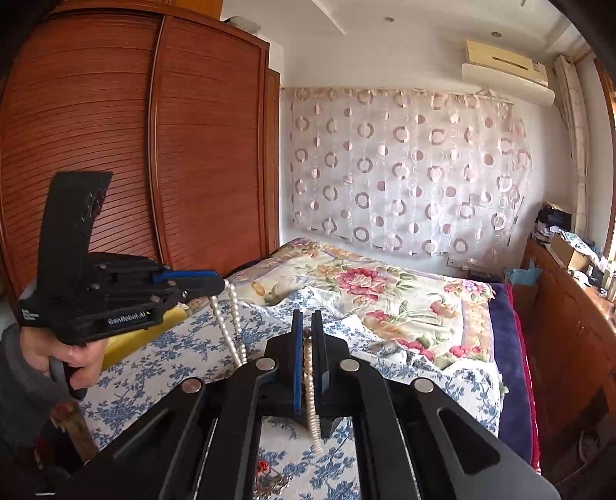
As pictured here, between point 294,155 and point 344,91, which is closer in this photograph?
point 344,91

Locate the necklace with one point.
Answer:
(310, 385)

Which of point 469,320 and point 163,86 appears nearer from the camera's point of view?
point 163,86

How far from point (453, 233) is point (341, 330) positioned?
5.094ft

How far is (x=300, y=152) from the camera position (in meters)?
2.177

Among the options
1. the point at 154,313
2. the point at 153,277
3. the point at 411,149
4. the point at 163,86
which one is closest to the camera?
the point at 154,313

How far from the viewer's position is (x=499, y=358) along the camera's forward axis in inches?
25.63

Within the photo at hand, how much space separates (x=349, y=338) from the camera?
0.823 m

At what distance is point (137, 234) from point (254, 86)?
3.366 ft

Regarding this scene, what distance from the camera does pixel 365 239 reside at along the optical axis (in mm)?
2195

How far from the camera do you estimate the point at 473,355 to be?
0.694 metres

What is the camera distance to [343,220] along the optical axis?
7.344 feet

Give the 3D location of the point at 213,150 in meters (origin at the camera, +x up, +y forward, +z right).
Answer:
(0.533, 1.008, -0.454)

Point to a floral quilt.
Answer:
[385, 292]

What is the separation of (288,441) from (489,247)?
2.120 m

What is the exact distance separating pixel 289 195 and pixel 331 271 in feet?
4.326

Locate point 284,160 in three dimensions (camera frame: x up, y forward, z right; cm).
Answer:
(101.6, 229.0, -22.5)

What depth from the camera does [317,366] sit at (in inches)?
3.09

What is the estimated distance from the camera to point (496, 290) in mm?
1062

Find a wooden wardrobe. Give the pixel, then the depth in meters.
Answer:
[135,154], 0.684 meters
